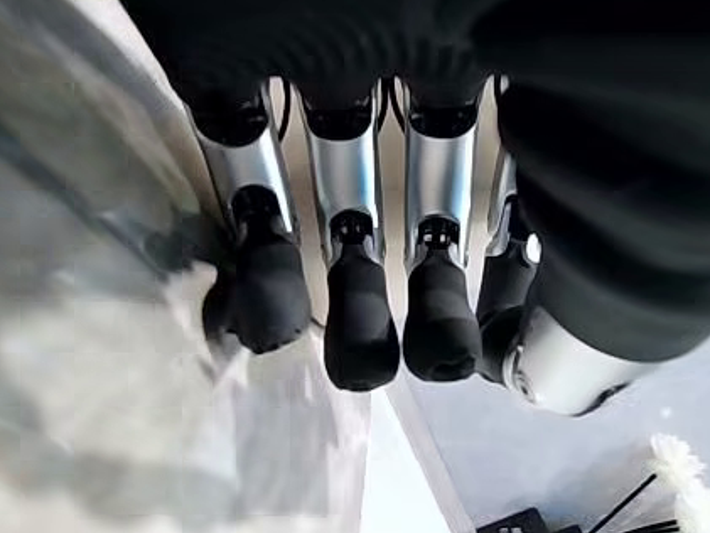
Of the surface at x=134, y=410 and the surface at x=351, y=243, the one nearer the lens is the surface at x=134, y=410.
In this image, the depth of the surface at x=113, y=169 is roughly 10 cm.
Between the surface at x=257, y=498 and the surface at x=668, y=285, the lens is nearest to the surface at x=668, y=285.
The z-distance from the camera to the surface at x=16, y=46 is 8 cm.
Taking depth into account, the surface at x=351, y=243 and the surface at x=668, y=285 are 8 cm apart.
